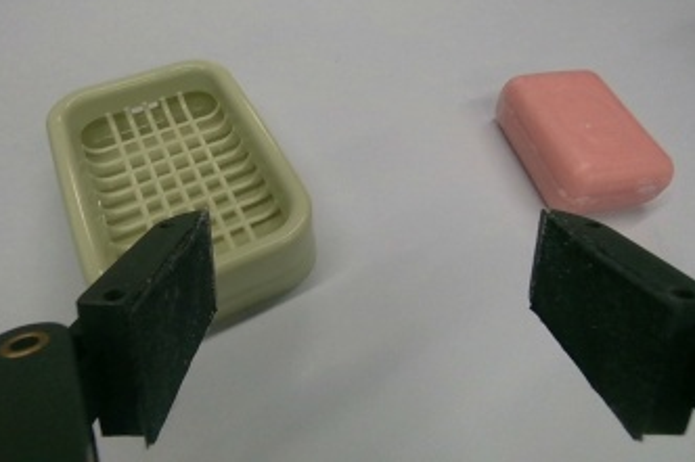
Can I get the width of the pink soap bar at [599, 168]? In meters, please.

0.081m, roughly.

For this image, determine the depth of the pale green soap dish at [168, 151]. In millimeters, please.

It's 212mm away.

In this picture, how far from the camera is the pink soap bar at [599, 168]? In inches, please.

The pink soap bar at [599, 168] sits about 7.8in away.

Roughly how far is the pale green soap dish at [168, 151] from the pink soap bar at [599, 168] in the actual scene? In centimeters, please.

Around 19.4cm, point to point.

